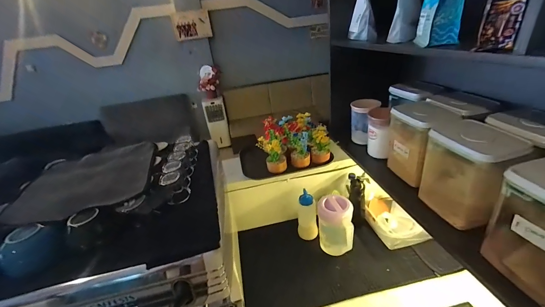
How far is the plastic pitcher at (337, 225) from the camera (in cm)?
95.4
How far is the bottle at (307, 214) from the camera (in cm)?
104.4
